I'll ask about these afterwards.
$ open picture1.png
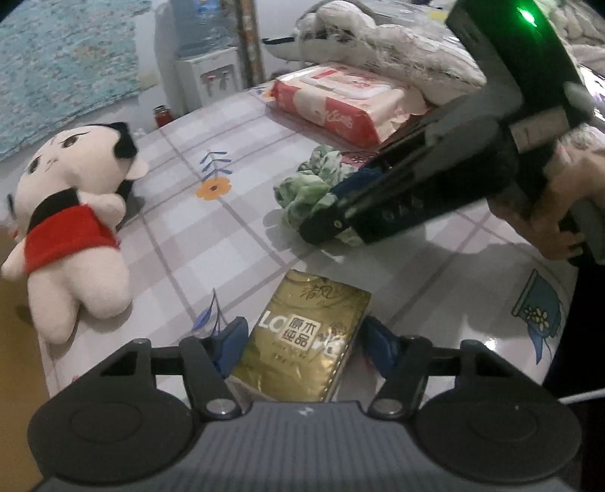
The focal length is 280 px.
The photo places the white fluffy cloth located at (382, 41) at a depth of 10.8 in.
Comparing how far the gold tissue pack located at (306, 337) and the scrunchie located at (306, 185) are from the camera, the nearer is the gold tissue pack.
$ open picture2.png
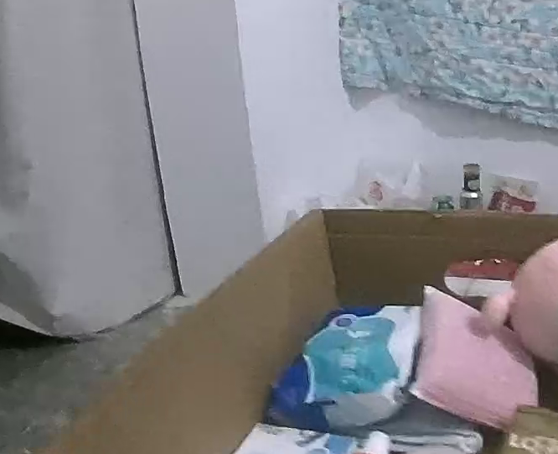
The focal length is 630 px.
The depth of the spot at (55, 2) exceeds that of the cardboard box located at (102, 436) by 48.8 in.
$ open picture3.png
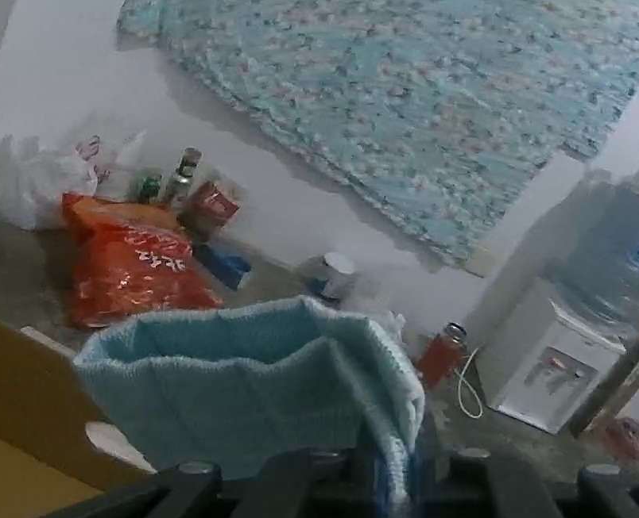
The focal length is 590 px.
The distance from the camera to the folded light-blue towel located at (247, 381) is 5.0 in.
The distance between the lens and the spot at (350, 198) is 69.1 in.
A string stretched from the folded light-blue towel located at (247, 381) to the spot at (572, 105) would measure 65.1 in.
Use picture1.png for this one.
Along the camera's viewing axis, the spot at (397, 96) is 11.0 in out.
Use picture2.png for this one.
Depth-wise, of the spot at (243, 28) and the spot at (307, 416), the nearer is the spot at (307, 416).
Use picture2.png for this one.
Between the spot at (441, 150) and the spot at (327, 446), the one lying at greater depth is the spot at (441, 150).
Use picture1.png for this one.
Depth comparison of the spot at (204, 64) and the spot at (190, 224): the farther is the spot at (204, 64).
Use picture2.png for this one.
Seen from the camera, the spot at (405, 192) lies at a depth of 66.8 in.
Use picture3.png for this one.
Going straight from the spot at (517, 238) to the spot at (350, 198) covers 20.1 in.
